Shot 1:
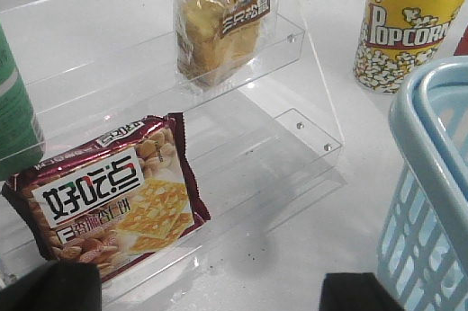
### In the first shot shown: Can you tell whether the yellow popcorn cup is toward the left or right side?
Right.

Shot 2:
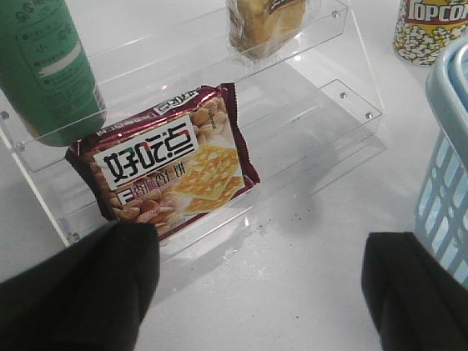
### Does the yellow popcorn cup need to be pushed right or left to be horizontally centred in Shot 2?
Left.

